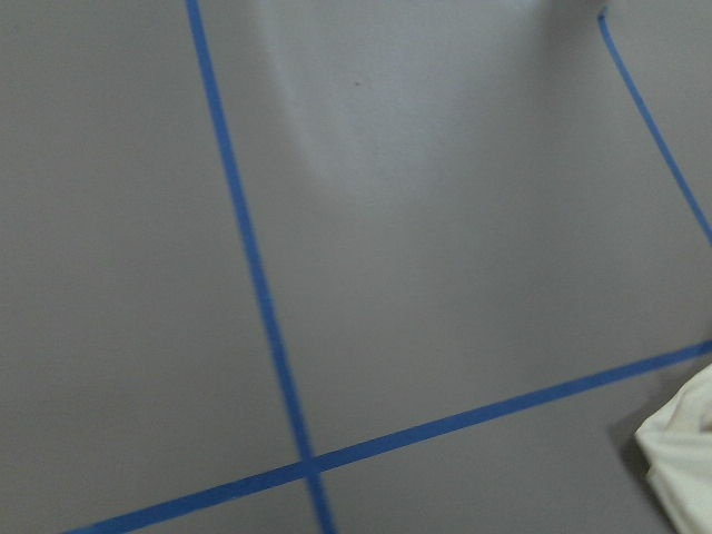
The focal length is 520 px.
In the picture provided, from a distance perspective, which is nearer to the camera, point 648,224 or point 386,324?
point 386,324

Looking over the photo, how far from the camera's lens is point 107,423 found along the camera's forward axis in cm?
31.3

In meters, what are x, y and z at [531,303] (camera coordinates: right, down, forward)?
(0.135, 0.026, 0.400)

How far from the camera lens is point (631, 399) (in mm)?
388

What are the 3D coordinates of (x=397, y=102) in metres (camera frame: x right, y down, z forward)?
(0.035, -0.143, 0.443)

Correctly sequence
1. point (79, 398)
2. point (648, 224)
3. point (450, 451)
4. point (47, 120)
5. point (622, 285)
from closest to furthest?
point (79, 398)
point (450, 451)
point (47, 120)
point (622, 285)
point (648, 224)

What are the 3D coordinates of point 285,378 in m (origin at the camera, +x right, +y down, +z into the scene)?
(-0.047, 0.072, 0.343)

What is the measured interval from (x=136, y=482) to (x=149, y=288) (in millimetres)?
120

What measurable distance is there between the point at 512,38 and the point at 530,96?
0.067m

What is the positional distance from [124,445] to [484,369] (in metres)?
0.243

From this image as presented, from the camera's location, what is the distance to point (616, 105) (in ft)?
1.623

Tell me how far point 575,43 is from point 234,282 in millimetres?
412

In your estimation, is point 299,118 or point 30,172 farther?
point 299,118

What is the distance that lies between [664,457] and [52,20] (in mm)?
564

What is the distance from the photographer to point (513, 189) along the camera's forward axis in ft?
1.427

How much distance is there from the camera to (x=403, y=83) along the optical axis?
451 mm

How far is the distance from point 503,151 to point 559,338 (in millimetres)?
165

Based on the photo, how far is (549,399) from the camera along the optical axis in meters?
0.375

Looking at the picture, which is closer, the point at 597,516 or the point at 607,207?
the point at 597,516

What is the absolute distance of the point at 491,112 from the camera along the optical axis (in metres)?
0.460

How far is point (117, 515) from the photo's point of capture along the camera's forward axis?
11.74 inches

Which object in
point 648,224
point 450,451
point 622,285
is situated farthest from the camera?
point 648,224

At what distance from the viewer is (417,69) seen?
0.460 m
